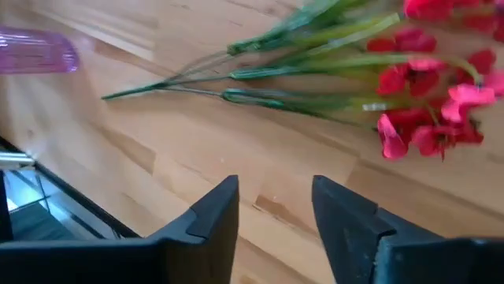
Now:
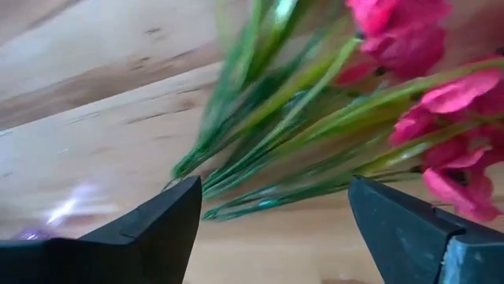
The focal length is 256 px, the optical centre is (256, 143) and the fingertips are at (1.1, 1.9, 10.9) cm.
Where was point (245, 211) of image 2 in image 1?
[255, 102]
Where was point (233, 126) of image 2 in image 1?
[285, 40]
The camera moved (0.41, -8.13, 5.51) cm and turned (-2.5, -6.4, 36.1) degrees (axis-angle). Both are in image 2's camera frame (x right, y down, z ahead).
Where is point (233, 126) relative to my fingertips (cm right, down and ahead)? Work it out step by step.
In image 1: (285, 40)
Lens distortion: small
With the camera's turn undone = (285, 40) rotated by (2.5, 6.4, -36.1) degrees = (241, 21)
Disparity in y = 21 - 126 = -105 px
Pixels from centre = 21 - 143 = -122 px
Depth = (focal length · move down - pixels from centre · move ahead) / disparity = (256 · (-8.13) - (-122) · 5.51) / (-105) = (-2081.28 - (-672.22)) / (-105) = -1409.06 / (-105) = 13.4 cm
Right of the camera = (x - centre x) · depth / focal length = (233 - 256) · 13.4 / 256 = -1.2 cm
Down from the camera = (y - centre y) · depth / focal length = (126 - 143) · 13.4 / 256 = -0.9 cm
From the fingertips = (right, down, depth) - fingertips = (-1.2, -0.9, 13.4) - (1.1, 1.9, 10.9) = (-2.3, -2.8, 2.5) cm
If I closed now, would that point be between the fingertips? no
